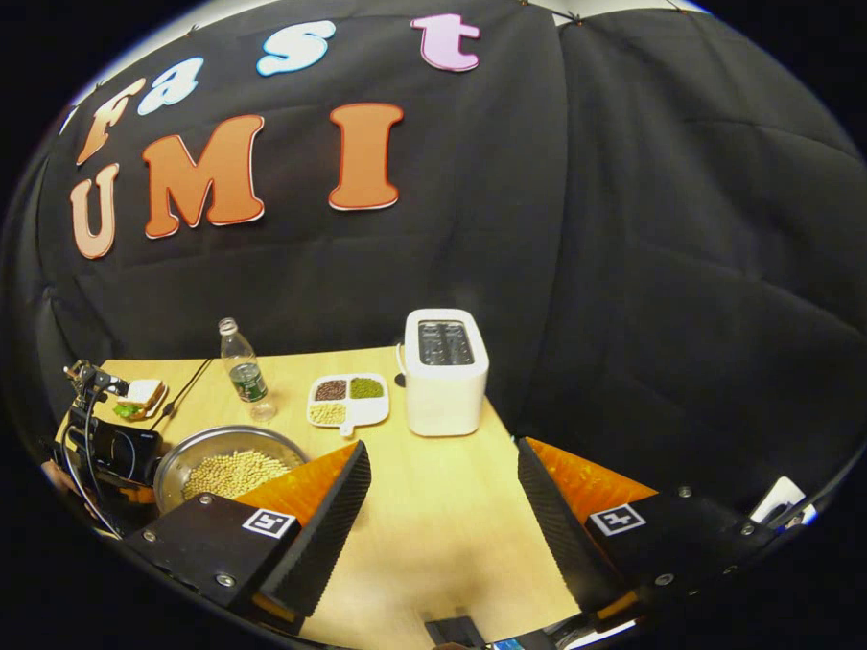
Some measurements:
true width of the toaster	0.117 m
range the toaster at pixel (445, 373) to the pot at pixel (230, 468)	0.374 m
viewer distance to the dish	0.539 m
